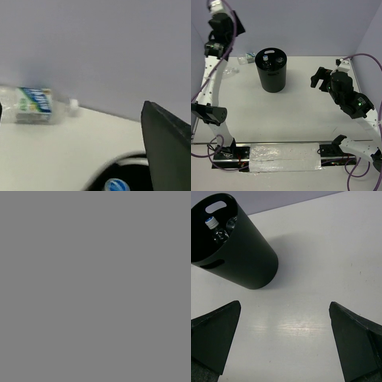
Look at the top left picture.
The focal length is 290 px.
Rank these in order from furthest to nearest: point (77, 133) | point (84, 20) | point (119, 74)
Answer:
point (77, 133), point (119, 74), point (84, 20)

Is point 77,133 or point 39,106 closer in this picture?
point 39,106

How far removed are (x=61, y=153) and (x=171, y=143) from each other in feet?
1.695

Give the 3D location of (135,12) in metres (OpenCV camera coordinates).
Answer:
(0.058, -0.119, 0.415)

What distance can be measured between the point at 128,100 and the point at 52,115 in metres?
0.165

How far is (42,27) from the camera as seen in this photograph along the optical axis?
0.469m

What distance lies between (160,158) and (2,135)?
0.513 m

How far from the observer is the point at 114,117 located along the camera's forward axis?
2.203ft

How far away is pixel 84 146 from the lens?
61.8 centimetres

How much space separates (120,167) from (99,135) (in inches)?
9.77

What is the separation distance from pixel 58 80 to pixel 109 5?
23.0 cm

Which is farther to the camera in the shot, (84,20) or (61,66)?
(61,66)

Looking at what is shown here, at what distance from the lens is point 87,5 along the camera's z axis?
41.5 centimetres

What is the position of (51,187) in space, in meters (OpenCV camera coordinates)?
(-0.084, 0.174, 0.563)

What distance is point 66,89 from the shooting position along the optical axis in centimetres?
61.9

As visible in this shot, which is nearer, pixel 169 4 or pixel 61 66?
pixel 169 4

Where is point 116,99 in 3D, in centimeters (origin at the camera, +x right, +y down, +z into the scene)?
(4.4, 0.8, 62.2)

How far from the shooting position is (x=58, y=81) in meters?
0.594

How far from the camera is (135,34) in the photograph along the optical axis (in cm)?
45.2

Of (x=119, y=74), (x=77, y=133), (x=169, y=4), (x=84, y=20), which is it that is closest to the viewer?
(x=169, y=4)

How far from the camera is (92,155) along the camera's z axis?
24.21 inches

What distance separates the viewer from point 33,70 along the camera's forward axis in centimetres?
57.6

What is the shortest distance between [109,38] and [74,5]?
0.274 ft
